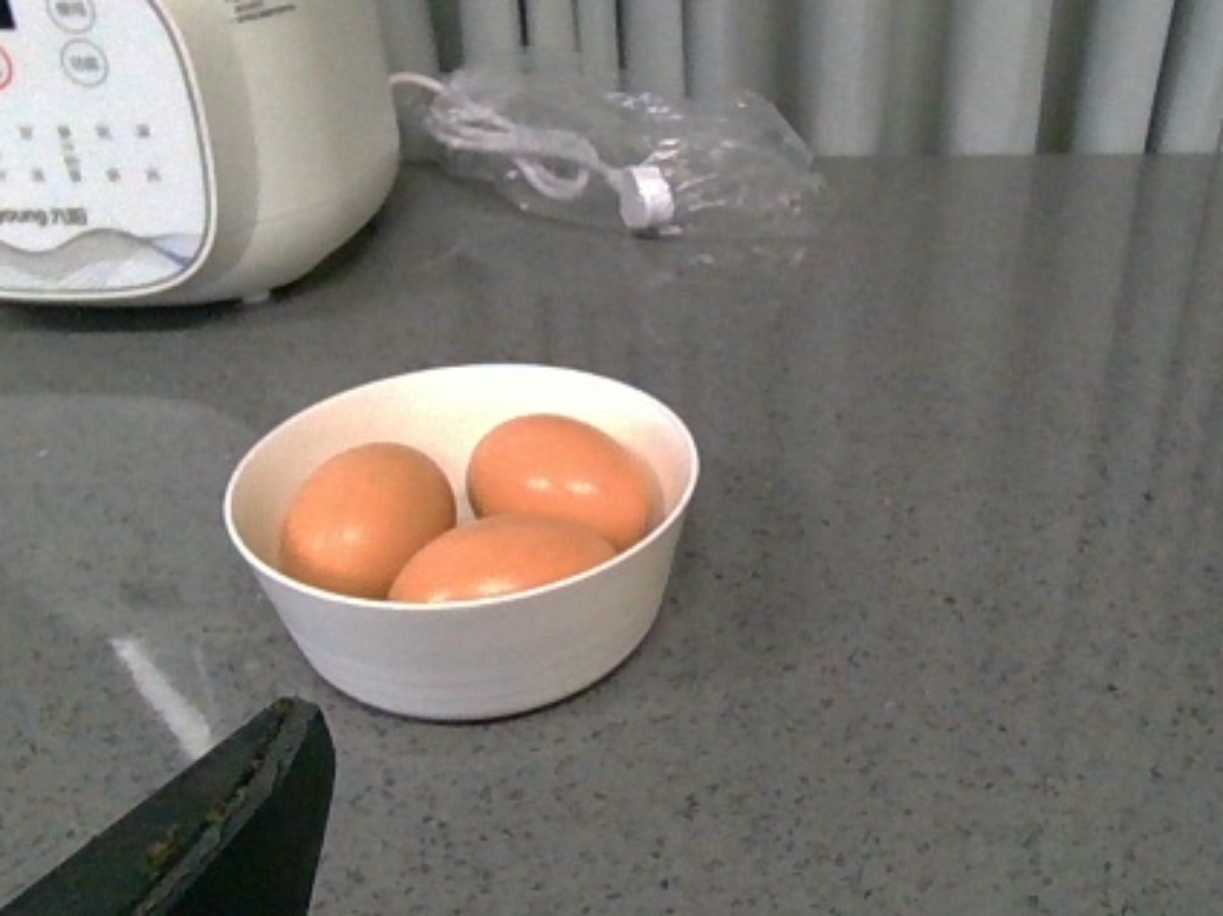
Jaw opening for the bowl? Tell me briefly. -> Roughly 10.3 centimetres.
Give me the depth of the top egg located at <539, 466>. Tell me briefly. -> 30.2 centimetres or so.
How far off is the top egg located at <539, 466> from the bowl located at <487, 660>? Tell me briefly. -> 6.5 centimetres
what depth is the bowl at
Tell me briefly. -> 25.4 centimetres from the camera.
